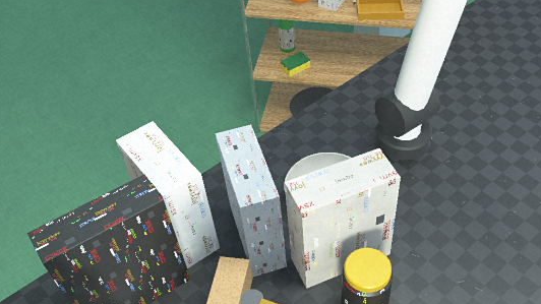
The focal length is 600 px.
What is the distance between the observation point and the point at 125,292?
92.2 cm

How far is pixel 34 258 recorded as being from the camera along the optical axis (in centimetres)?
203.8

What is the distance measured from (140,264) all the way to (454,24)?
0.595 meters

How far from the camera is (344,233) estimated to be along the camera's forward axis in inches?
35.35

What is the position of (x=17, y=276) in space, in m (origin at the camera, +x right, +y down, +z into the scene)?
(-0.813, 0.402, 1.997)

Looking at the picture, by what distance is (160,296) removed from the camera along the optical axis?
980mm

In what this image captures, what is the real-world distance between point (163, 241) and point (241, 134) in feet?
0.665

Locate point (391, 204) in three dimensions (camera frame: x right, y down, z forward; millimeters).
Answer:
(182, 80, 893)

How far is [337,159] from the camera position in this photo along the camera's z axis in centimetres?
112.0

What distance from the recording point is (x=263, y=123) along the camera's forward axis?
237.7 centimetres

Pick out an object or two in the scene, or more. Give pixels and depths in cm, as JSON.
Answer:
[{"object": "box", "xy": [252, 199], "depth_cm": 86.1}, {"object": "jar", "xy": [366, 286], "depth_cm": 83.3}]

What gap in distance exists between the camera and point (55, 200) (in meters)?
2.201

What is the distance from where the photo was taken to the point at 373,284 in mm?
834
